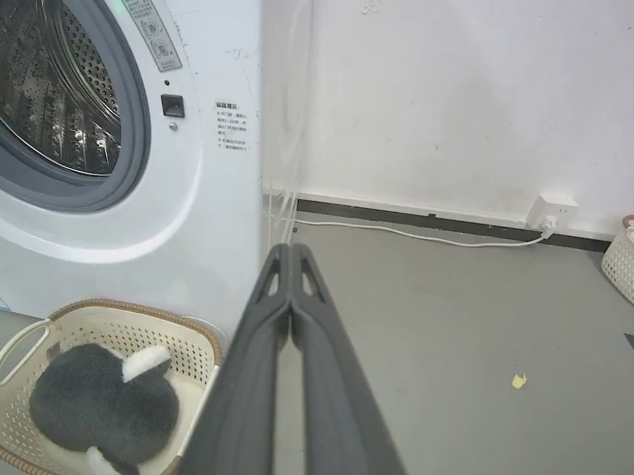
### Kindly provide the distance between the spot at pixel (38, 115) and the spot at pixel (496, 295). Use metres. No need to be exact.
1.05

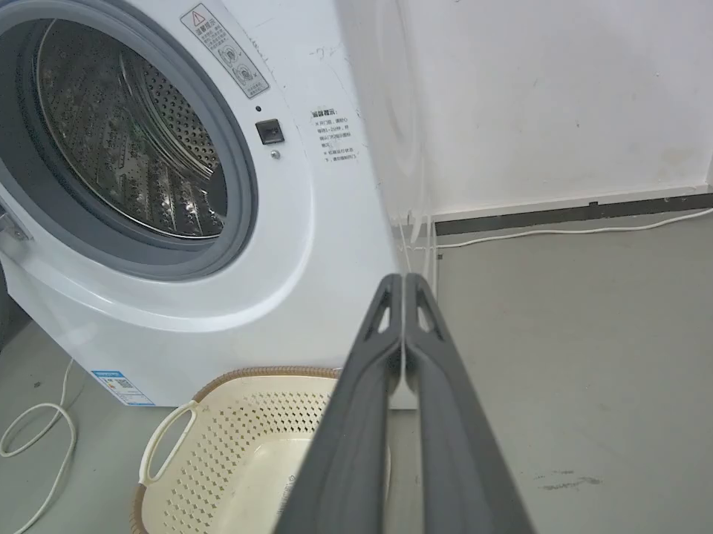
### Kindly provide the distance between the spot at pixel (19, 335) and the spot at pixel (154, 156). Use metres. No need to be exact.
0.86

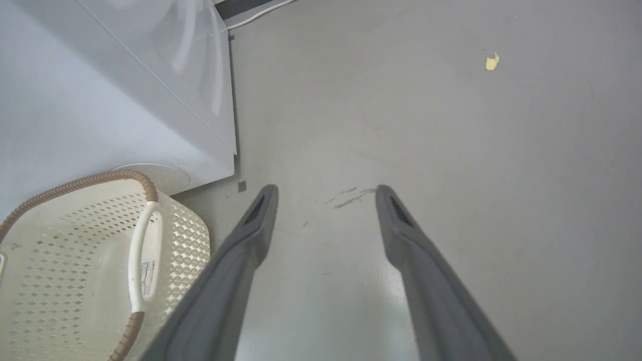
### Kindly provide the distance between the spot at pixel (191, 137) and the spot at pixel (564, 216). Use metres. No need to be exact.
0.51

